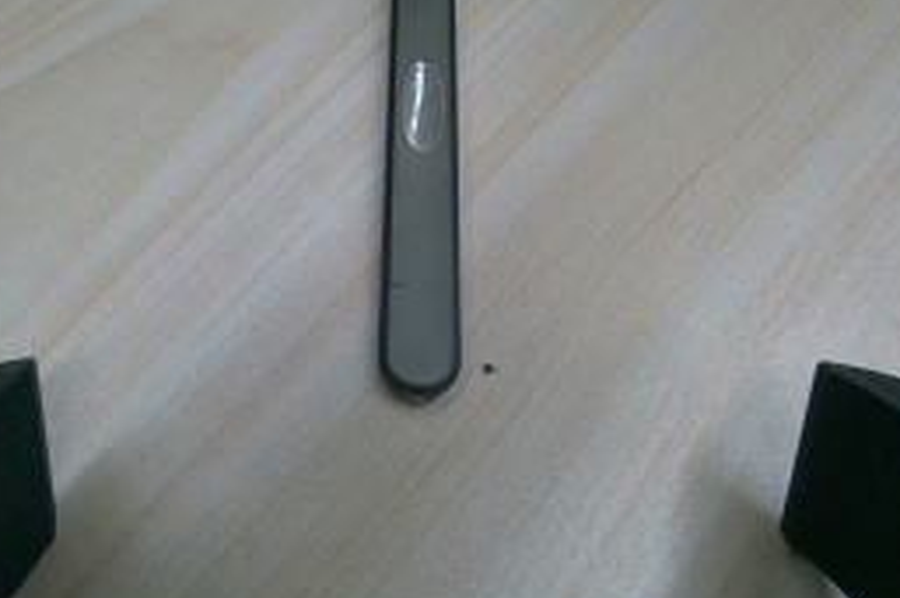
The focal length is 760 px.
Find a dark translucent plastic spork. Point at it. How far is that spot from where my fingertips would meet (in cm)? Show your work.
Where the fingertips would meet: pixel (419, 379), depth ≈ 11.2 cm
Dark translucent plastic spork: pixel (418, 347), depth ≈ 10.6 cm
Ahead = object depth - fingertip depth = 10.6 - 11.2 = -0.6 cm
Right of the fingertips ≈ -0.1 cm
Down from the fingertips ≈ -0.5 cm
Distance = √(ahead² + right² + down²) = √((-0.6)² + (-0.1)² + (-0.5)²) = 0.8 cm
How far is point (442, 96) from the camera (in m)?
0.126
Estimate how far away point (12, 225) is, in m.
0.119
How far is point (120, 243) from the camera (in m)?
0.118
